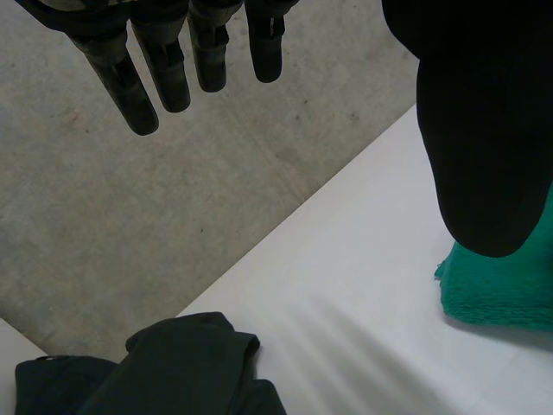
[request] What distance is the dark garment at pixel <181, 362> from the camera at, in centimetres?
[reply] 37.4 cm.
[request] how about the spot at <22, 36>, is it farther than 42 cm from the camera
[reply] Yes.
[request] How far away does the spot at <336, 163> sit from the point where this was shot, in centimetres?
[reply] 77.1 cm.
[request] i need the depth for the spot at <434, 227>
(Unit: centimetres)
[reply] 38.5 cm.
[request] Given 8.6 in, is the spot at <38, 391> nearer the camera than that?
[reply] No.
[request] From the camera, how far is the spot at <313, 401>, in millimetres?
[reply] 302 mm.
